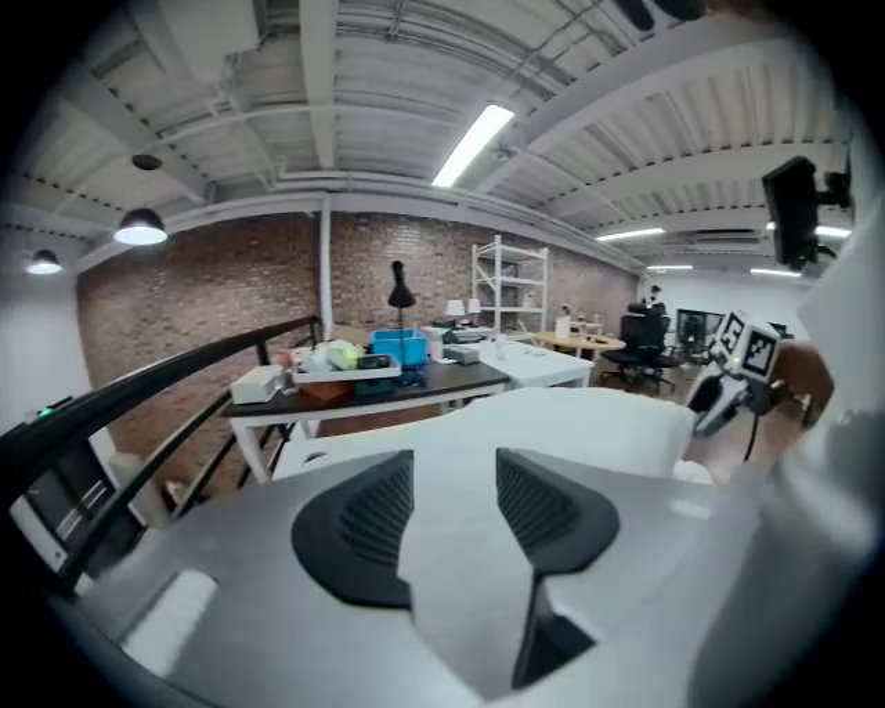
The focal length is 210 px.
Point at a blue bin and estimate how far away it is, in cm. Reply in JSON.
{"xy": [385, 340], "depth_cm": 105.0}
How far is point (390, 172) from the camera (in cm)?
231.5
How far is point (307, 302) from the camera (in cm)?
238.8
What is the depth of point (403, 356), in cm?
105.4
